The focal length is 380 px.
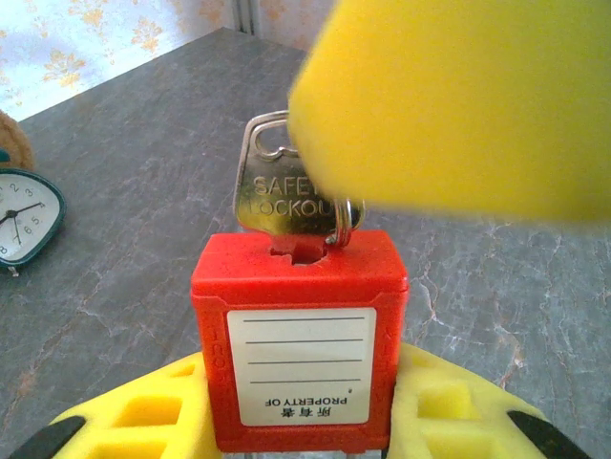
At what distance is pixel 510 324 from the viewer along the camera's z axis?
0.971 feet

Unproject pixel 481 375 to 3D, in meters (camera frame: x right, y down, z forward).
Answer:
(0.131, 0.105, 0.270)

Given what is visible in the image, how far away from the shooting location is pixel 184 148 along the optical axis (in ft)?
1.482

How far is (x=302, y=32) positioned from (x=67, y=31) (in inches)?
14.50

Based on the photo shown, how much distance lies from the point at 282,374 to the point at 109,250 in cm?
33.0

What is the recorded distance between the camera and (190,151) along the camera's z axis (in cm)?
44.7

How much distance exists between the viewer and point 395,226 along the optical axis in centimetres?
36.6

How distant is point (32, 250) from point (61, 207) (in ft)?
0.158

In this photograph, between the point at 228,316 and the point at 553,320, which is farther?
the point at 553,320

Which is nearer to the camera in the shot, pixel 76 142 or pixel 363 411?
pixel 363 411

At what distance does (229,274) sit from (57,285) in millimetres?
328

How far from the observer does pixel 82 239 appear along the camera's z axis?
358 mm

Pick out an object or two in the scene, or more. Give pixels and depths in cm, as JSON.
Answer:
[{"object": "white label", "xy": [298, 355], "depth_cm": 6.9}, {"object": "silver key stamped SAFETY LOCKOUT", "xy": [272, 196], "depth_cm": 6.9}]

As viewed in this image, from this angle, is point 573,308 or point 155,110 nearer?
point 573,308

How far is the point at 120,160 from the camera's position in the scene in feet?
1.440

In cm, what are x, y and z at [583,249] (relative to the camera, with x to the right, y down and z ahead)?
(26.3, 1.7, 34.6)

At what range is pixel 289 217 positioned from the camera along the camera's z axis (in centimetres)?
7.1

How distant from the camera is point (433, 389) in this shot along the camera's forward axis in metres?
0.069
